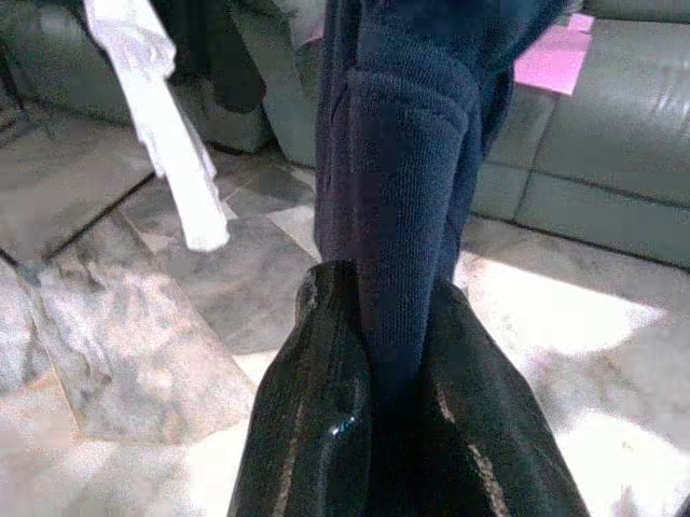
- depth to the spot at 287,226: 118 centimeters
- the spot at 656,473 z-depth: 76 centimeters
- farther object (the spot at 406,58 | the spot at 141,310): the spot at 141,310
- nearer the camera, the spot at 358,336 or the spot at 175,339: the spot at 358,336
